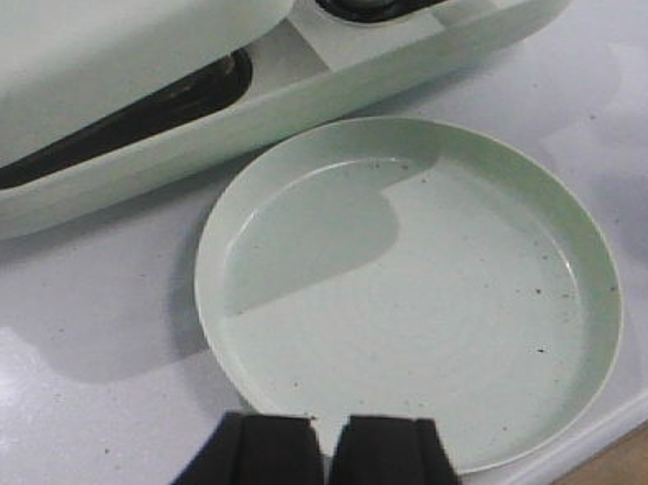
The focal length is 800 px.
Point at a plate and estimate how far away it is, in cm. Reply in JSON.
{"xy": [397, 265], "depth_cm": 37.0}
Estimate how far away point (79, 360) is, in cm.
33.9
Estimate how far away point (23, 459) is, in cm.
31.5
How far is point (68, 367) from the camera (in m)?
0.34
